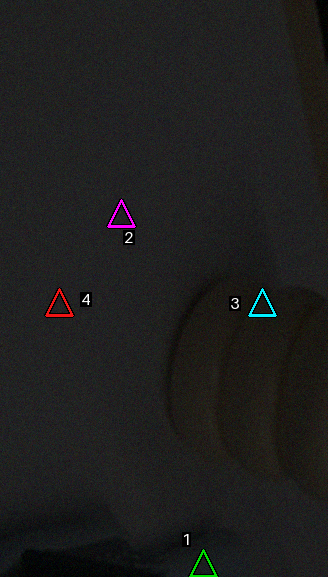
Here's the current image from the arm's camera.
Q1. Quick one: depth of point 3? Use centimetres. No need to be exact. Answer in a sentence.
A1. Point 3 sits about 36 centimeters away.

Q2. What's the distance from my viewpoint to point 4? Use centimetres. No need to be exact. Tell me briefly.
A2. Looks like 29 centimeters.

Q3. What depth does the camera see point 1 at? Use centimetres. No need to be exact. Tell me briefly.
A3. About 40 centimeters from the camera.

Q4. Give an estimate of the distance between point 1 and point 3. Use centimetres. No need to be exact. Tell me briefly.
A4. Approximately 15 centimeters.

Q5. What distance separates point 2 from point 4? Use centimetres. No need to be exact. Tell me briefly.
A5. Around 5 centimeters.

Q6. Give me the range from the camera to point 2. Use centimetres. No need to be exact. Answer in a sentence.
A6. That's 31 centimeters.

